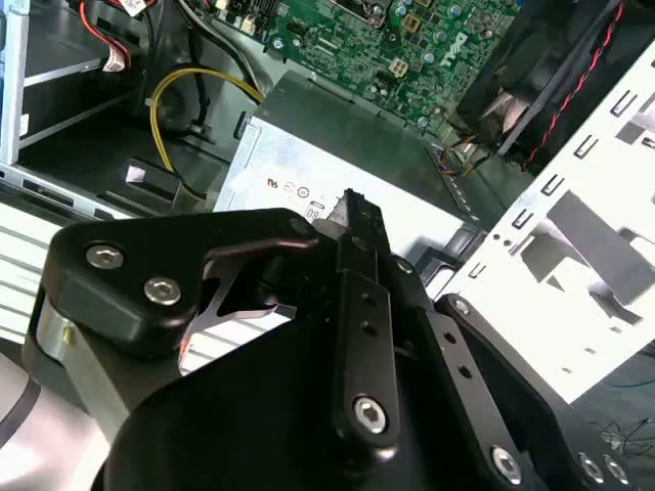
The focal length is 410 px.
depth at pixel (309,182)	21.8 centimeters
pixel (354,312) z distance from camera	8.8 centimeters
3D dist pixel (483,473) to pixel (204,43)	34.7 centimeters
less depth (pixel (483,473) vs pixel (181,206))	pixel (483,473)
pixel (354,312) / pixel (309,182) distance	14.0 centimeters
